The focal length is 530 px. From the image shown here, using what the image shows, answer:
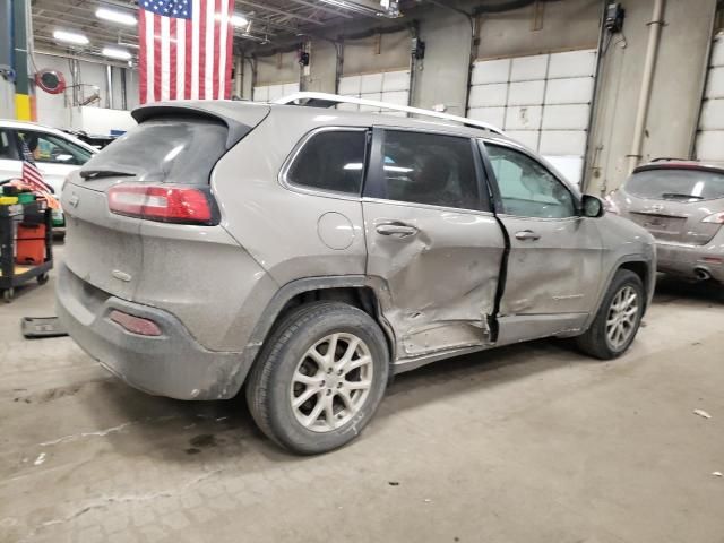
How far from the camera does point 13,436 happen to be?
8.37 ft

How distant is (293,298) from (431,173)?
1058mm

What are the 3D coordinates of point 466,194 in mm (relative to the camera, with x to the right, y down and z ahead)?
(599, -444, 3055)

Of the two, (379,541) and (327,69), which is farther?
(327,69)

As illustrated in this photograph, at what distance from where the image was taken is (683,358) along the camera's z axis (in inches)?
174

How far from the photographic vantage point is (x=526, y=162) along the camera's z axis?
11.6 feet

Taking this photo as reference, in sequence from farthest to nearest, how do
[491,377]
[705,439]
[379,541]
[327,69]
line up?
[327,69], [491,377], [705,439], [379,541]

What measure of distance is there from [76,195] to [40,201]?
312 centimetres

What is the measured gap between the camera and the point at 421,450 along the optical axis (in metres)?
2.68

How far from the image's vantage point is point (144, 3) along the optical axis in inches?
219

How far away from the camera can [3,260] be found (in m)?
4.59

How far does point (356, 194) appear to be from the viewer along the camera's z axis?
257cm

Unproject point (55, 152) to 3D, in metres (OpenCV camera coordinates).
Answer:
(-4.31, -1.68, 7.52)

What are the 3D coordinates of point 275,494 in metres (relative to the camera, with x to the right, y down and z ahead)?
(-0.36, 0.94, 2.24)

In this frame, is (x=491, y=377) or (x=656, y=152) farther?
(x=656, y=152)

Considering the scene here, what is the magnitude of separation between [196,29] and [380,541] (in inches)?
223

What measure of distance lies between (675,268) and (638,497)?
15.5 feet

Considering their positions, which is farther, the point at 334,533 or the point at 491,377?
the point at 491,377

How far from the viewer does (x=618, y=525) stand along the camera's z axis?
2.20 m

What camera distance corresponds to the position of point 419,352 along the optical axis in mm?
2941

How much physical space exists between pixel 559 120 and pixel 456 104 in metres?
2.86

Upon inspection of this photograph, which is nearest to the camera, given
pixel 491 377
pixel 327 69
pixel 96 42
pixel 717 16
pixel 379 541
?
pixel 379 541

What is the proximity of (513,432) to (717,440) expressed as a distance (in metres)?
1.18
